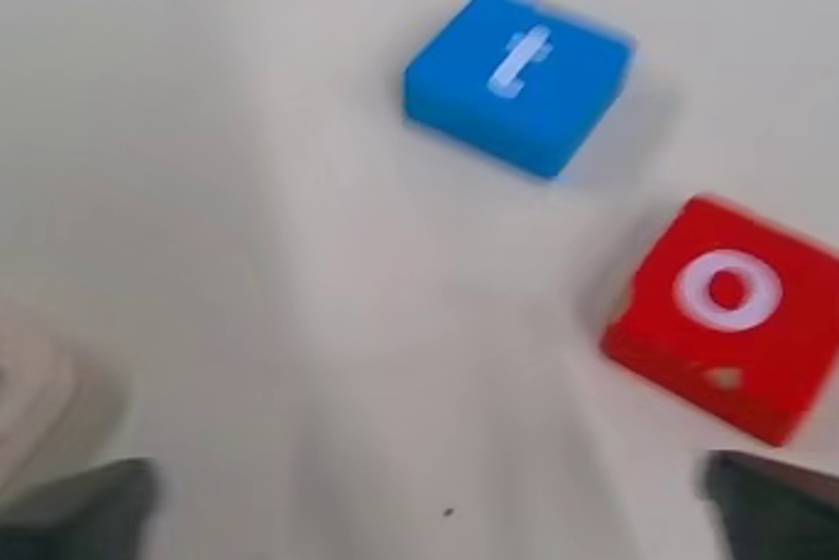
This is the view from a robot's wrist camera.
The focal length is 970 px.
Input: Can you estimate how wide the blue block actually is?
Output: About 0.033 meters.
